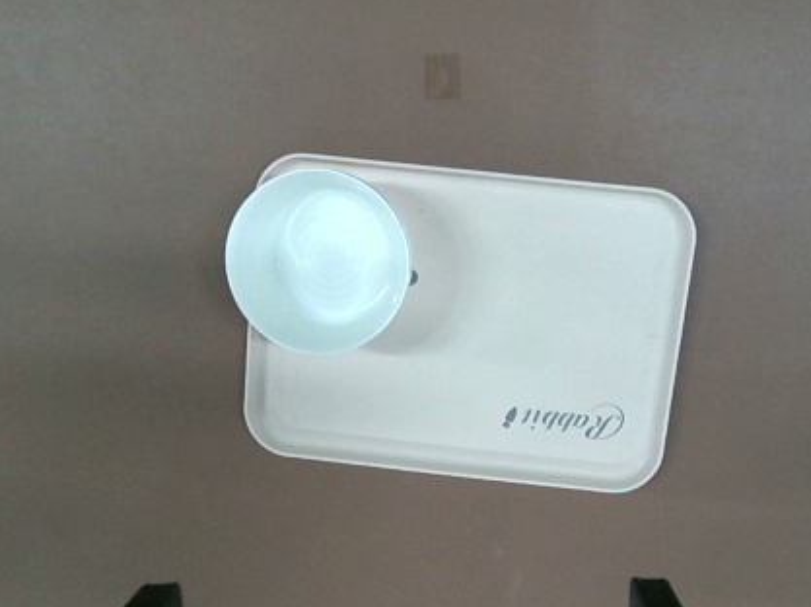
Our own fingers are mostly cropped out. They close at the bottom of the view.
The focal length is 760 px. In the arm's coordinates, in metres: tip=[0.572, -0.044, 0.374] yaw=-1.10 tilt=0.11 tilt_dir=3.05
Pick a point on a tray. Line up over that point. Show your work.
Tray: pixel (549, 323)
Going straight down, the gripper lands at: (475, 299)
Error right in the image ≈ 0.053 m
Error up in the image ≈ -0.018 m
Image right, in the arm's axes = (cos(yaw), sin(yaw)) = (cos(-1.10), sin(-1.10)) = (0.454, -0.891)
Image up, in the arm's axes = (-sin(yaw), cos(yaw)) = (0.891, 0.454)
Move = error right × image right + error up × image up = 0.053 × (0.454, -0.891) + (-0.018) × (0.891, 0.454) = (0.008, -0.055) m
Goal = tip + move = (0.572, -0.044) + (0.008, -0.055) = (0.580, -0.099) m
Length of the move = √(0.008² + (-0.055)²) = 0.056 m
Lined up before moving (within 0.02 m)? 0.056 ≥ 0.02, so no
